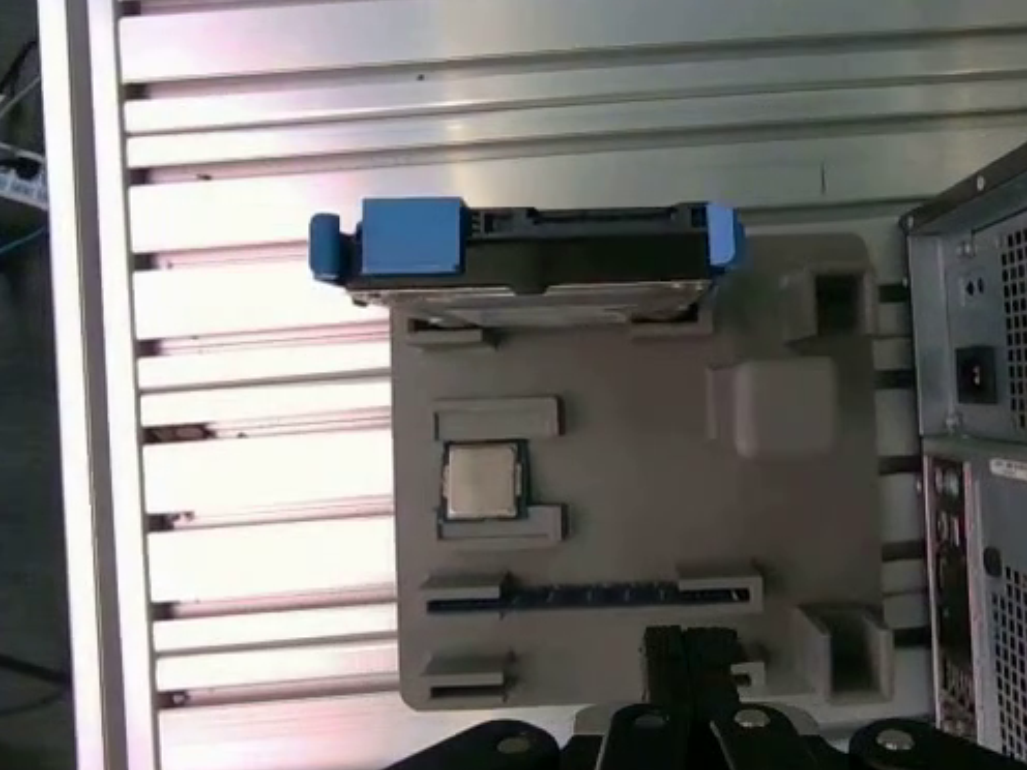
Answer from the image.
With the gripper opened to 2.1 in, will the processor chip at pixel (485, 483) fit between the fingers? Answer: Yes
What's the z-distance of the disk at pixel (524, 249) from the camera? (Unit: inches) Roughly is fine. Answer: 9 in
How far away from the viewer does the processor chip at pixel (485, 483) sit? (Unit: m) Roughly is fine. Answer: 0.36 m
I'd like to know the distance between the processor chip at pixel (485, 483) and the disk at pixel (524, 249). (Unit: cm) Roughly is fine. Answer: 16 cm
